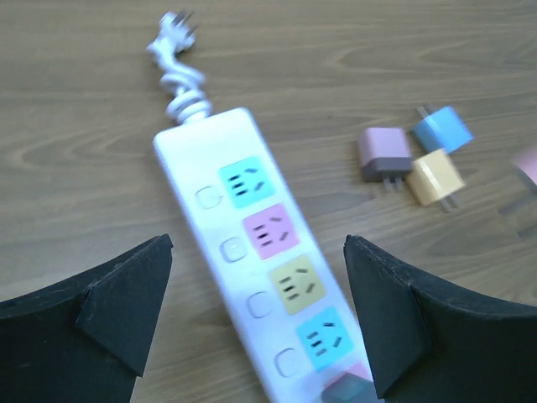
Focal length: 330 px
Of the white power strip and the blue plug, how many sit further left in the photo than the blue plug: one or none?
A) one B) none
A
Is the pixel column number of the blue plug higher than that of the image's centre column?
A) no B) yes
B
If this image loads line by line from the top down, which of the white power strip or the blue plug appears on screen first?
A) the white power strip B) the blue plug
B
